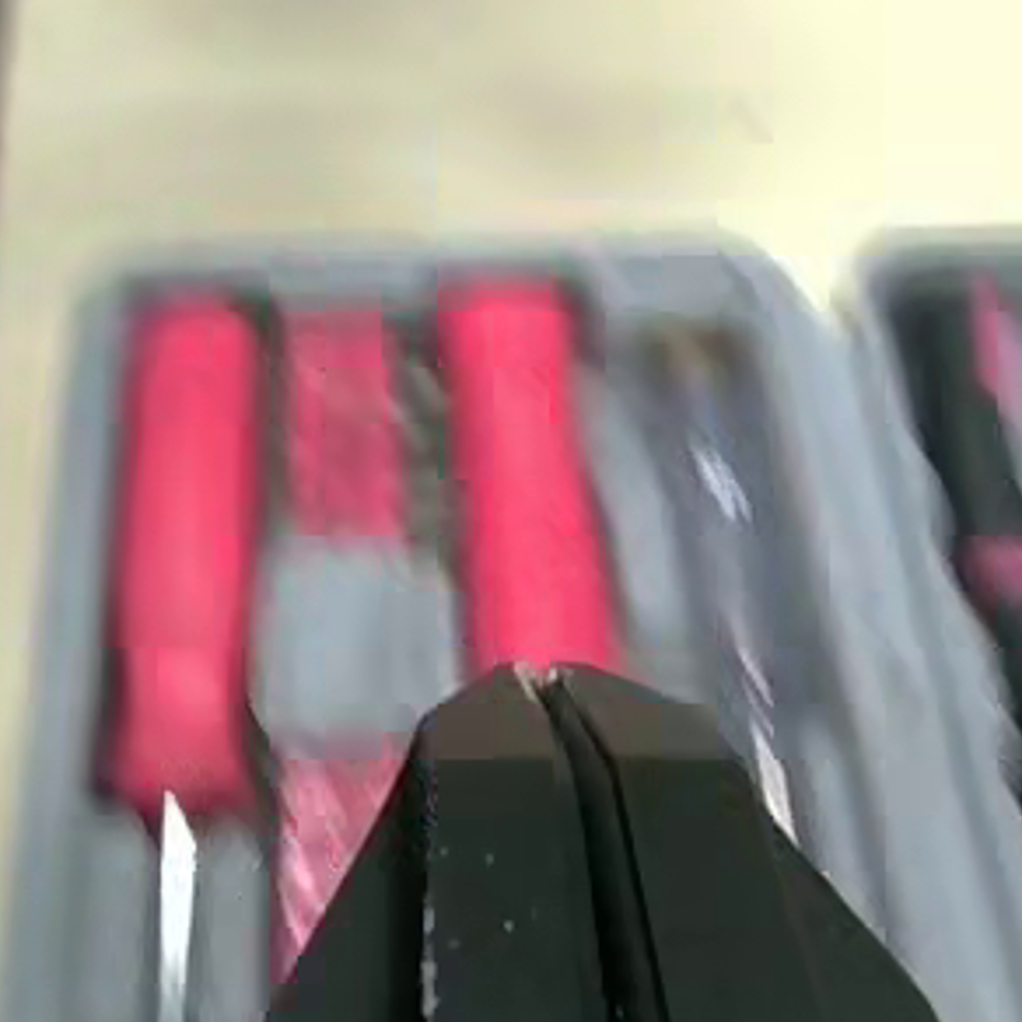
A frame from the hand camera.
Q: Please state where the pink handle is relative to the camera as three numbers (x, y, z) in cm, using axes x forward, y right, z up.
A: [22.0, -3.9, 3.6]
